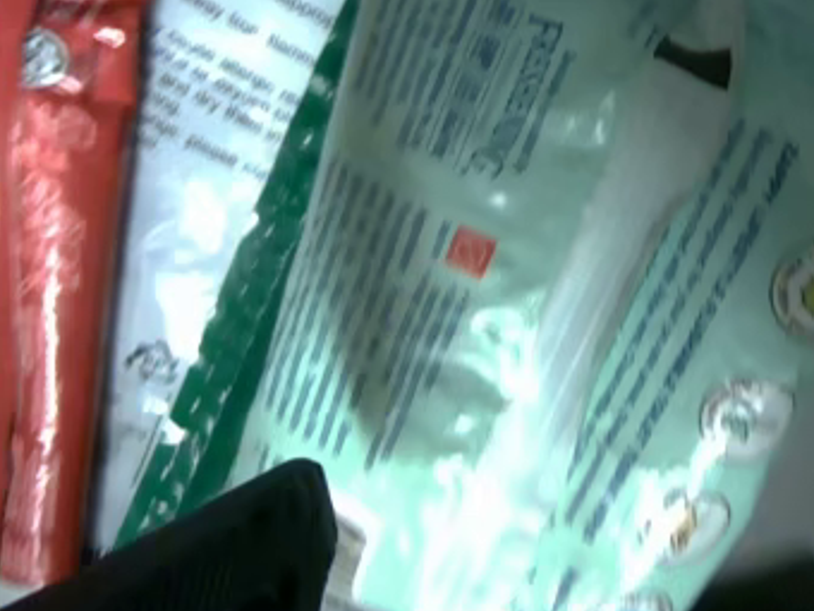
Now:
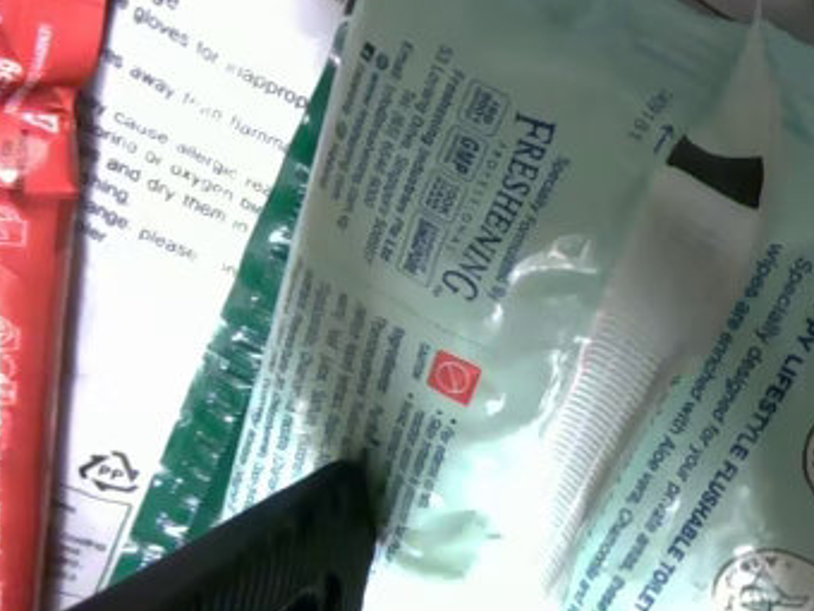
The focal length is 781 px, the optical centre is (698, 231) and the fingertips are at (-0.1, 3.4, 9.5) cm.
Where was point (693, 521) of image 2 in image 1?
[682, 355]
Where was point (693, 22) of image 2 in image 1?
out of view
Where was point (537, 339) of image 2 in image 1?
[547, 210]
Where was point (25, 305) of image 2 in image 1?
[89, 200]
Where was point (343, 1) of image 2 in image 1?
out of view
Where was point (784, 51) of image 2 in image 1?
out of view
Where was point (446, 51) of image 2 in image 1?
out of view
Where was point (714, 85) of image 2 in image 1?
out of view
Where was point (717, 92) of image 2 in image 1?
out of view
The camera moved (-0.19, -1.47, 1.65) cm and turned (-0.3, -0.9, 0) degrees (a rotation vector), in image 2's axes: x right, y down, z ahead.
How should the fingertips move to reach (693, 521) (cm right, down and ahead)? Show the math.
Match in image 1: (682, 355)
Lens distortion: small
Corrected for the turn = (682, 355) rotated by (0.3, 0.9, 0) degrees = (694, 351)
Disparity in y = 351 - 521 = -170 px
Pixels from centre = 351 - 231 = 120 px
Depth = (focal length * move down - pixels from centre * move ahead) / disparity = (781 * (-1.47) - 120 * 1.65) / (-170) = (-1148.07 - 198) / (-170) = -1346.07 / (-170) = 7.9 cm
Right of the camera = (x - centre x) * depth / focal length = (693 - 698) * 7.9 / 781 = -0.1 cm
Down from the camera = (y - centre y) * depth / focal length = (521 - 231) * 7.9 / 781 = 2.9 cm
From the fingertips = (right, down, depth) - fingertips = (-0.1, 2.9, 7.9) - (-0.1, 3.4, 9.5) = (0.0, -0.5, -1.6) cm
Between the fingers? maybe
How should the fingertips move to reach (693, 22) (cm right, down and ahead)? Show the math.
Match in image 1: out of view, so can't triangulate
Depth by eye ≈ 8.0 cm
Right of the camera = (x - centre x) * depth / focal length = (693 - 698) * 8.0 / 781 = -0.1 cm
Down from the camera = (y - centre y) * depth / focal length = (22 - 231) * 8.0 / 781 = -2.1 cm
From the fingertips = (right, down, depth) - fingertips = (-0.1, -2.1, 8.0) - (-0.1, 3.4, 9.5) = (0.0, -5.5, -1.5) cm
Between the fingers? no
